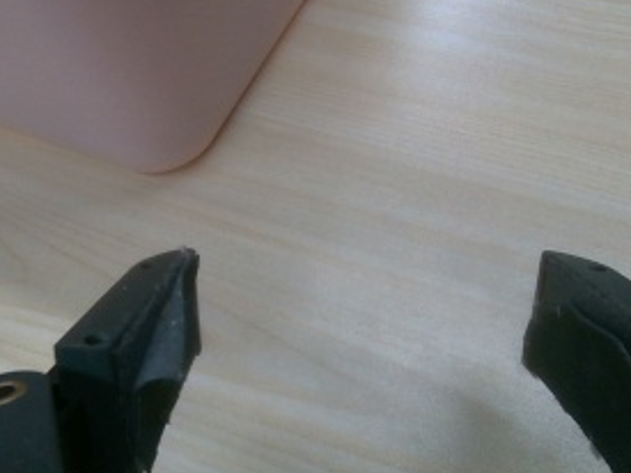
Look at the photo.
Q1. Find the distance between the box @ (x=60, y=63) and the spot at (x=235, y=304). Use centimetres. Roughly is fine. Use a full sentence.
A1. In the real scene, the box @ (x=60, y=63) and the spot at (x=235, y=304) are separated by 8cm, point to point.

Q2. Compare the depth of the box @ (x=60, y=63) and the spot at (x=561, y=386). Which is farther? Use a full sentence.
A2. Of the box @ (x=60, y=63) and the spot at (x=561, y=386), the one farther from the camera is the box @ (x=60, y=63).

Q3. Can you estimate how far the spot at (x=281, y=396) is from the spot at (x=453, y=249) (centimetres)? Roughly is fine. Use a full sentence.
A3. The direct distance between the spot at (x=453, y=249) and the spot at (x=281, y=396) works out to 7cm.

